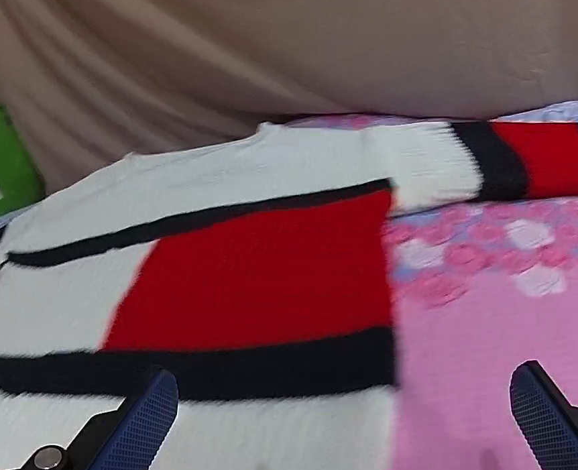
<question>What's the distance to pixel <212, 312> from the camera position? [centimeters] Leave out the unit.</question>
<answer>24.6</answer>
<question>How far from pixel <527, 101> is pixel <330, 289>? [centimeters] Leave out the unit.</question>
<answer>45.0</answer>
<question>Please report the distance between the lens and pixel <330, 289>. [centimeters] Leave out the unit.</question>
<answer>23.5</answer>
